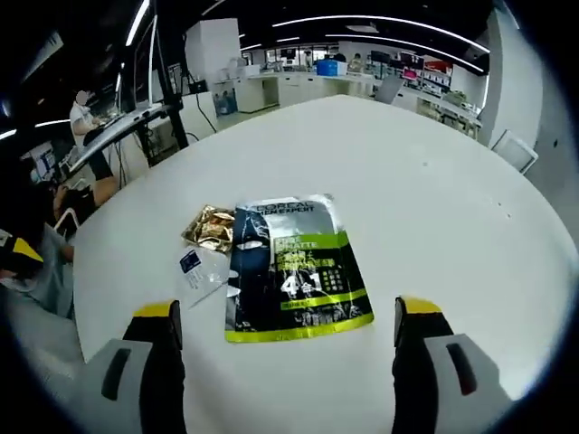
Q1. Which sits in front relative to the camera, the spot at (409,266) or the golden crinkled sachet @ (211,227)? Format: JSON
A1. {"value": "spot at (409,266)"}

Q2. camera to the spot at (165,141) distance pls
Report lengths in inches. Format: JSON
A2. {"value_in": 76.7}

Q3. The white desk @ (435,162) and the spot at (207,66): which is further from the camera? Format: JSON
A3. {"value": "spot at (207,66)"}

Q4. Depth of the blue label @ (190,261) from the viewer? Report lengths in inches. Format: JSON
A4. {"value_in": 6.9}

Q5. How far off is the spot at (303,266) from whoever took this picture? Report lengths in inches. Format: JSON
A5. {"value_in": 6.5}

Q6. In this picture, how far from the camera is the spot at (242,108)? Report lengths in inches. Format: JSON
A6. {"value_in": 120.0}

